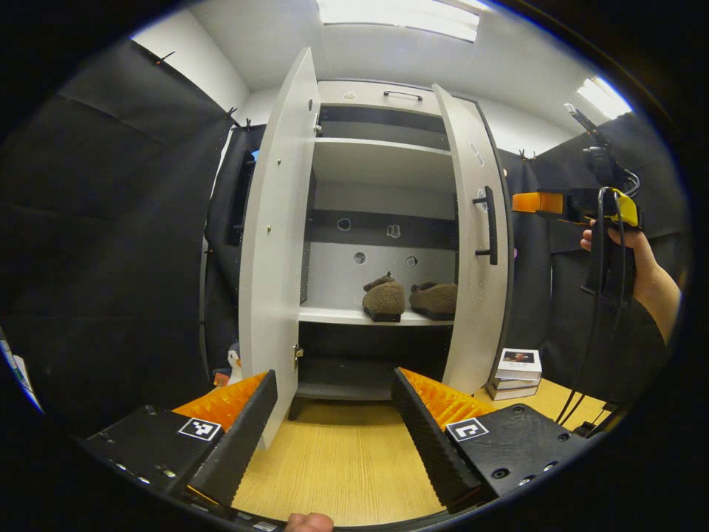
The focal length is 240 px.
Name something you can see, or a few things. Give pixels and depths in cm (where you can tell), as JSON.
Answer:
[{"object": "cable", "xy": [597, 309]}, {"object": "wooden floor", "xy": [338, 458]}, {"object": "white shoe cabinet", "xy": [381, 159], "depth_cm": 57.0}]

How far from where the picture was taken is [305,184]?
43.9cm

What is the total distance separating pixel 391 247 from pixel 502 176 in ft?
1.419

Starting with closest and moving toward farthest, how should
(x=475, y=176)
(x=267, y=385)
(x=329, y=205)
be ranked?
(x=267, y=385), (x=475, y=176), (x=329, y=205)

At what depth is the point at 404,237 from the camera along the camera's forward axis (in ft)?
2.495

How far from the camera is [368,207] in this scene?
758 mm

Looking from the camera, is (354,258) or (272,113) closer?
(272,113)

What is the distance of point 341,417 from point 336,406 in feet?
0.175

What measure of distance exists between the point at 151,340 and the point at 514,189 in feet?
5.922

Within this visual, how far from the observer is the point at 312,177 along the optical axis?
642mm

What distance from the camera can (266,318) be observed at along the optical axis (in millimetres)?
252

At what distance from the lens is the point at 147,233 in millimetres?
562

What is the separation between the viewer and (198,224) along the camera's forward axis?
2.714 ft

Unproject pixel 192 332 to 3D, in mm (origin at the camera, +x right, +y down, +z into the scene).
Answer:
(-666, 312, 774)

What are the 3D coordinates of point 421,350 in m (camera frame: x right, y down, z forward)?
(0.220, 0.308, 0.699)

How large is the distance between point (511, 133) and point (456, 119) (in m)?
1.320

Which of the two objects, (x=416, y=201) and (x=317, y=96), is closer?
(x=317, y=96)

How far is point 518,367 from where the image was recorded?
1.721 ft
